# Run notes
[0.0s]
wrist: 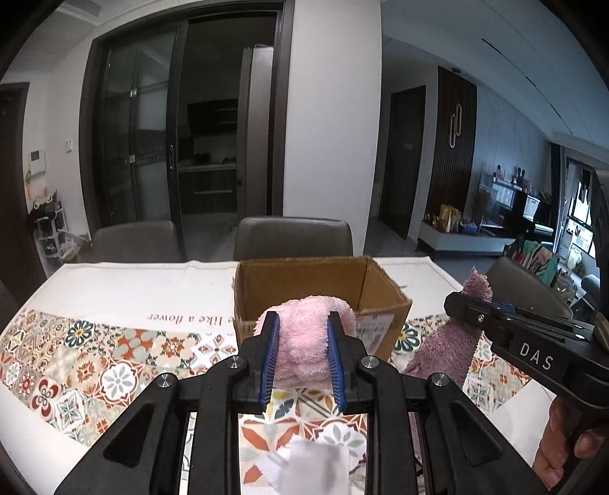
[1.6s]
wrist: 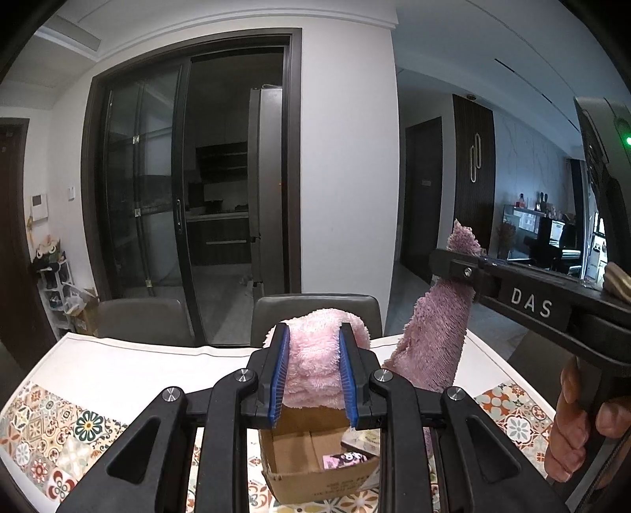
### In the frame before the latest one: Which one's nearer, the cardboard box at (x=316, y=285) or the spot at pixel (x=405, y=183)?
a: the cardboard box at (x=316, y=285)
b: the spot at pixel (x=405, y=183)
a

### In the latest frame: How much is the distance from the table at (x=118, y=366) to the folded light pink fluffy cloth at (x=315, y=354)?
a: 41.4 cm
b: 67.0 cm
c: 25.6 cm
b

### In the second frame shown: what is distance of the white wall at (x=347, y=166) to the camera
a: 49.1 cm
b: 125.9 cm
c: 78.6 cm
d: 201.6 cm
b

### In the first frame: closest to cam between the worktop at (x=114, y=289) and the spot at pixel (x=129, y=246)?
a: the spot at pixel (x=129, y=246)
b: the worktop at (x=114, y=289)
b

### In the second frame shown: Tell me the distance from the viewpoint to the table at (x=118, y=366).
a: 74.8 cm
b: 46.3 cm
b

